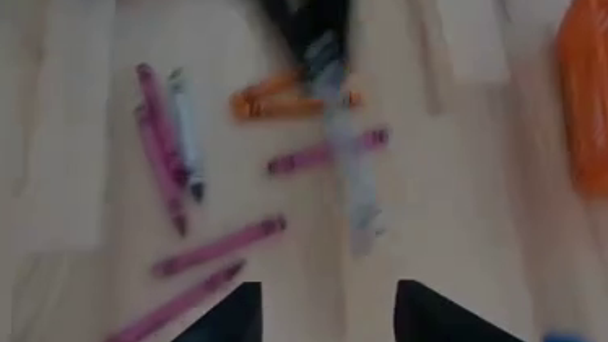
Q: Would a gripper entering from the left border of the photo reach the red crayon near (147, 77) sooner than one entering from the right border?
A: Yes.
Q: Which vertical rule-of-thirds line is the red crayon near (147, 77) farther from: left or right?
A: Right.
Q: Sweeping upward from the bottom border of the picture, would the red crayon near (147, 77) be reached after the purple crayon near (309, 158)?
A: Yes.
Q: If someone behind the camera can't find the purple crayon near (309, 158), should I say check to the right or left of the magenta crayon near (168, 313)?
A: Right.
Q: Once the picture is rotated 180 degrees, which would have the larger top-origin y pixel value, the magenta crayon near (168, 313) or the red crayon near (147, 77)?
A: The red crayon.
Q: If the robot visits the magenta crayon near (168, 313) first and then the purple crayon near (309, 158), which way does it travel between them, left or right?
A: Right.
